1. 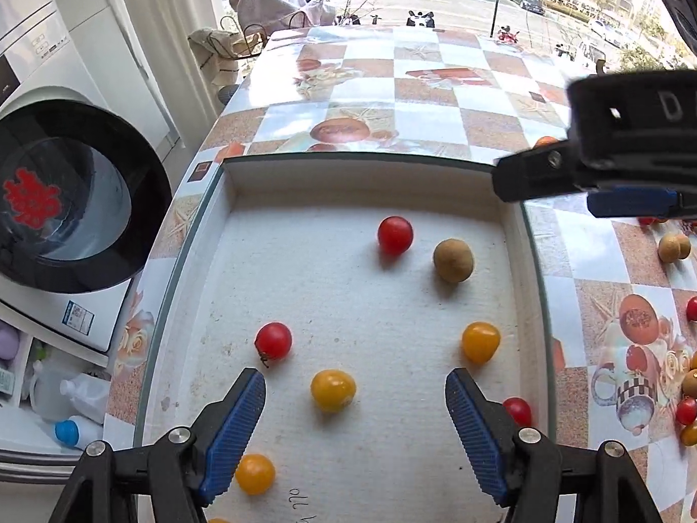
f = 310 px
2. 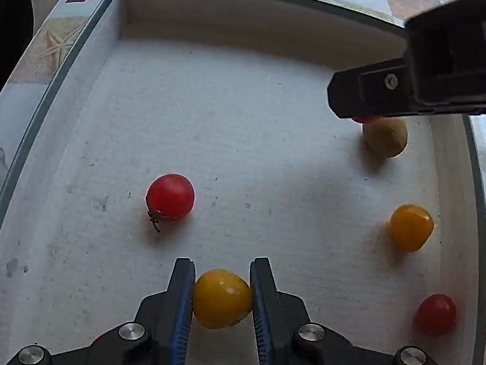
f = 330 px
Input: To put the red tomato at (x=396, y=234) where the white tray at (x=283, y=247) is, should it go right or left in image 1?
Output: left
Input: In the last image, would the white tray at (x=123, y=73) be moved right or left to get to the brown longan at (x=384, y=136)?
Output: right
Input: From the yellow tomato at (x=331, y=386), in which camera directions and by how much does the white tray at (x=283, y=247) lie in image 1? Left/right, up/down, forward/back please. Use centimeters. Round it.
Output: 4 centimetres to the left; 7 centimetres up; 6 centimetres forward
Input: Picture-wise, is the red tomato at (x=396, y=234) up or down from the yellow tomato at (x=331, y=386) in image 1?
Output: up
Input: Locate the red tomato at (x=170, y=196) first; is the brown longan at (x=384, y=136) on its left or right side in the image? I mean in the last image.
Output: right
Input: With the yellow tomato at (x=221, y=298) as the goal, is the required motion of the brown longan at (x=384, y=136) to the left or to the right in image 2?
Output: left
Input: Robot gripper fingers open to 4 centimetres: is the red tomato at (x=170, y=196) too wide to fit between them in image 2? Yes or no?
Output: no
